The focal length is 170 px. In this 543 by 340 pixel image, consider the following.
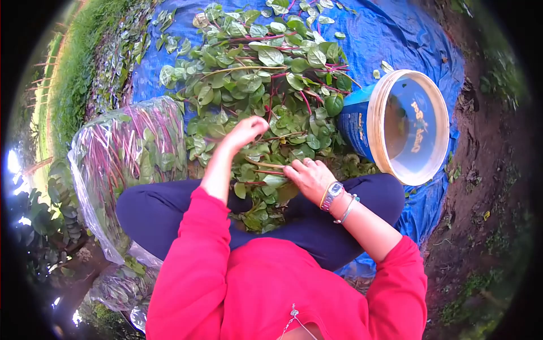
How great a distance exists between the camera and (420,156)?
1.407 feet

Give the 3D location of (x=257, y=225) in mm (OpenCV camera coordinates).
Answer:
(-75, 206, 670)

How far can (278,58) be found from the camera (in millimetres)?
431

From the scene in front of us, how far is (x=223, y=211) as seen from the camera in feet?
1.094

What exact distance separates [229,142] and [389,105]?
1.794 ft

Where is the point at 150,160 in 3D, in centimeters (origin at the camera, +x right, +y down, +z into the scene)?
(-33.0, -3.6, 37.3)

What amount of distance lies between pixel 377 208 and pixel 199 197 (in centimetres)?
35.6

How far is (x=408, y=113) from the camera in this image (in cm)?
47.7

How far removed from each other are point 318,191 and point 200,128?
46.2cm

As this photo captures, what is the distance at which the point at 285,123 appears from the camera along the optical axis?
1.761 feet

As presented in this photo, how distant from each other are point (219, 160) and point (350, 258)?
81.9 cm

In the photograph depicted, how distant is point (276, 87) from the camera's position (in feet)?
1.601

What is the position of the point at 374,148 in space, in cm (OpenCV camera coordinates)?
(22.1, -5.6, 34.3)

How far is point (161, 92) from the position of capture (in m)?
0.518

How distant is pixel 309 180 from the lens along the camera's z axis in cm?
34.4

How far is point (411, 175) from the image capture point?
1.251 ft

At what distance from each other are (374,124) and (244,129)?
29.3cm
